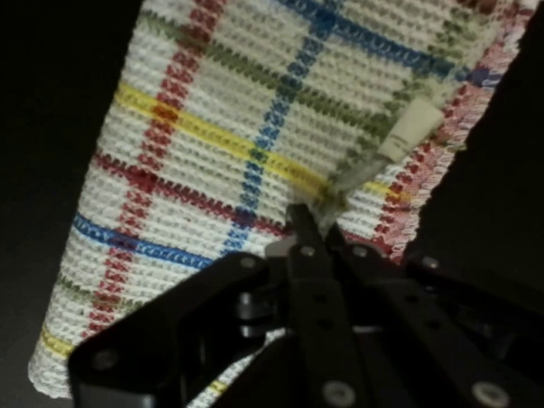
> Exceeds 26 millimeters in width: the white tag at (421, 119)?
nope
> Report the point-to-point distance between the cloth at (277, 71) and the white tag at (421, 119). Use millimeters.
approx. 63 millimeters
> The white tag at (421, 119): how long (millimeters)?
approx. 27 millimeters
